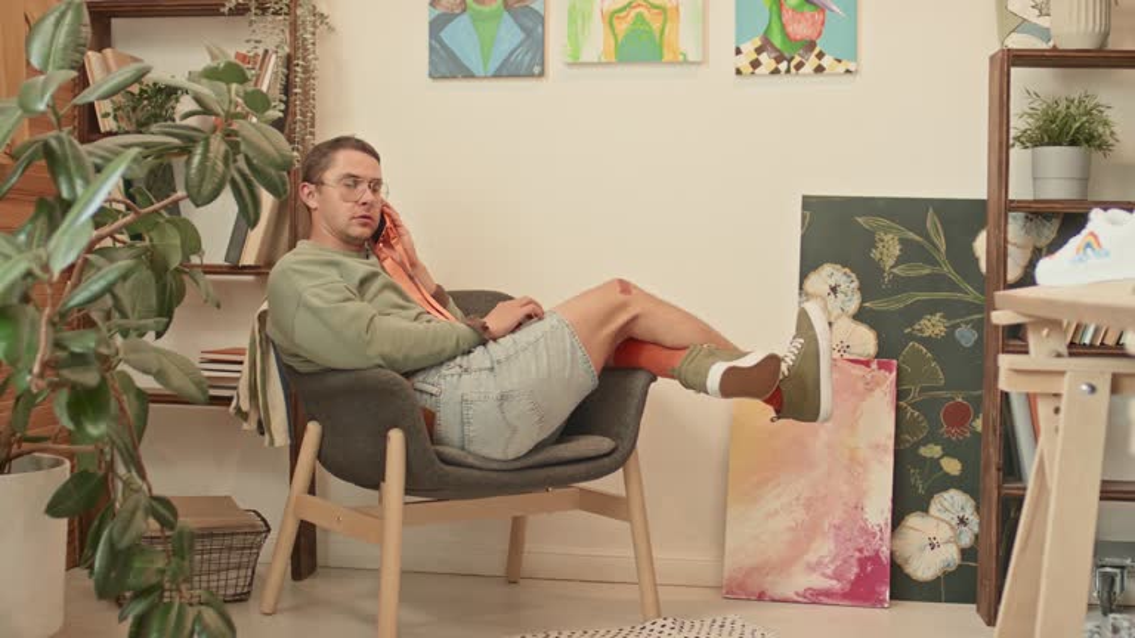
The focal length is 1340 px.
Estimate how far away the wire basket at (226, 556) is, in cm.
348.2
